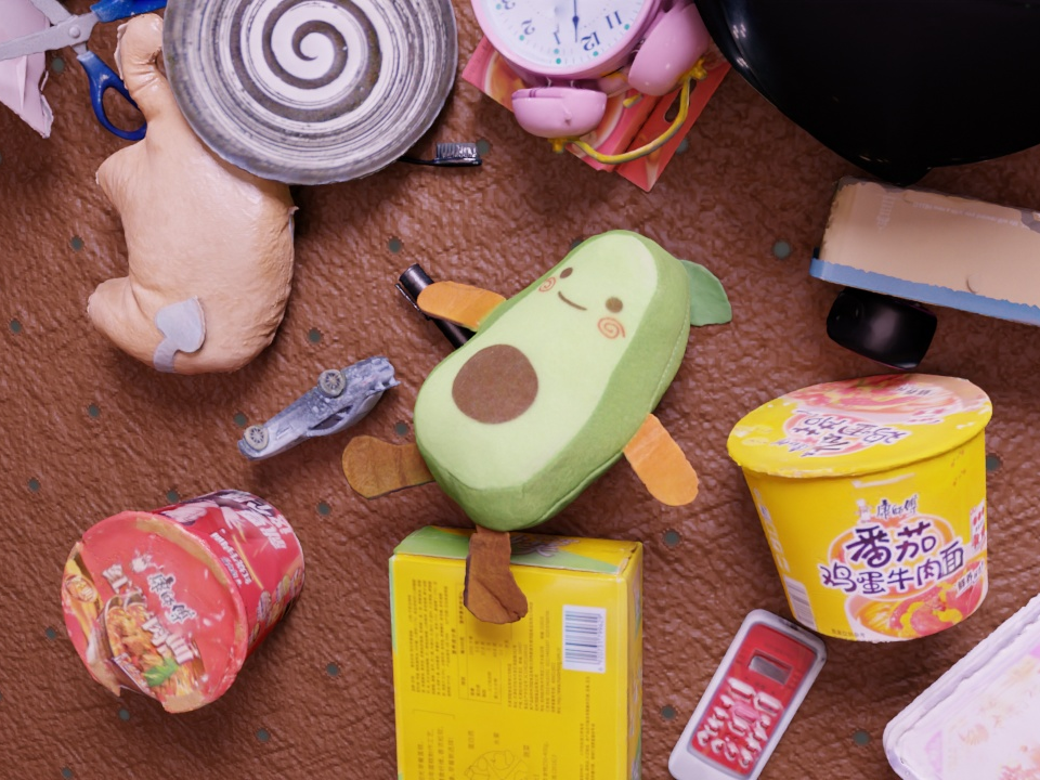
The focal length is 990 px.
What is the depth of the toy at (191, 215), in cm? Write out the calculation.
Edges: (159, 15), (134, 358)
True size ≈ 22.4 cm
Size in pixels = √((159 - 134)² + (358 - 15)²) = 344 px
Depth = focal length × true size / size in pixels = 990 × 22.4 / 344 = 64.5 cm
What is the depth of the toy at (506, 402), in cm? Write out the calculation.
Edges: (348, 481), (715, 282)
True size ≈ 24.7 cm
Size in pixels = √((715 - 348)² + (481 - 282)²) = 417 px
Depth = focal length × true size / size in pixels = 990 × 24.7 / 417 = 58.6 cm
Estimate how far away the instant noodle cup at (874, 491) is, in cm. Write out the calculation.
Edges: (861, 377), (861, 642)
True size ≈ 14.7 cm
Size in pixels = 642 - 377 = 265 px
Depth = focal length × true size / size in pixels = 990 × 14.7 / 265 = 54.9 cm
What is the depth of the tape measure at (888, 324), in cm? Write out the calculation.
Edges: (830, 307), (930, 345)
True size ≈ 6.0 cm
Size in pixels = √((930 - 830)² + (345 - 307)²) = 107 px
Depth = focal length × true size / size in pixels = 990 × 6.0 / 107 = 55.5 cm
